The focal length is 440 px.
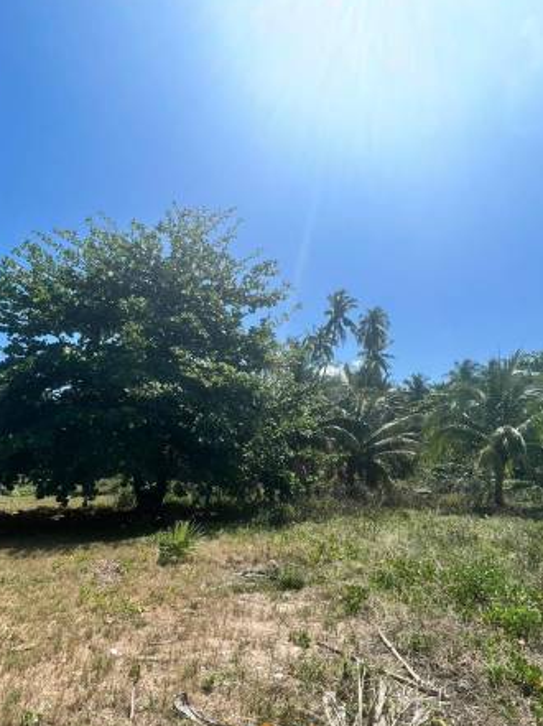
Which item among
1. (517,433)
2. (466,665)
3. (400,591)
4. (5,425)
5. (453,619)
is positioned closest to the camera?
(466,665)

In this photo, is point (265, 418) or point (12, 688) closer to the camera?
point (12, 688)

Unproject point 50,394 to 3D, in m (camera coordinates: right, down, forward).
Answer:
(-5.89, 0.88, 11.64)

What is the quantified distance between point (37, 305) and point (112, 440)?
4235mm

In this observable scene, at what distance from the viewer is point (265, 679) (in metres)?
3.40

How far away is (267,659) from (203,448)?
8.42 m

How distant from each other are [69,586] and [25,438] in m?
5.41

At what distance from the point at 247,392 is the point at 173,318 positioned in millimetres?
2832

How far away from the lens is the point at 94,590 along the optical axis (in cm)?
567

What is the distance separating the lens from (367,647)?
3925 mm

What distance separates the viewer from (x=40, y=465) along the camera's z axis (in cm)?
1110

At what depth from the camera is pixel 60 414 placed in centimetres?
1074

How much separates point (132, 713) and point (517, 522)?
10529 mm

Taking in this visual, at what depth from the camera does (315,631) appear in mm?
4333

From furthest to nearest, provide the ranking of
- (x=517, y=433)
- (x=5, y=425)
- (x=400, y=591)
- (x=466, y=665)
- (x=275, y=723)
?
1. (x=517, y=433)
2. (x=5, y=425)
3. (x=400, y=591)
4. (x=466, y=665)
5. (x=275, y=723)

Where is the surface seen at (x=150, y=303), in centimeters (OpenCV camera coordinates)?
(-344, -162, 1264)

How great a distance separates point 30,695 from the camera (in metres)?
3.15

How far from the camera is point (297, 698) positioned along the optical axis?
307 cm

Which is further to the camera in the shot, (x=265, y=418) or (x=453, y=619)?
(x=265, y=418)

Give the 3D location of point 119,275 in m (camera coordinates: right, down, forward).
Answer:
(-4.26, -2.38, 12.52)

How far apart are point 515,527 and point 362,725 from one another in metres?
8.52

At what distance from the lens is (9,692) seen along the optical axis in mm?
3177
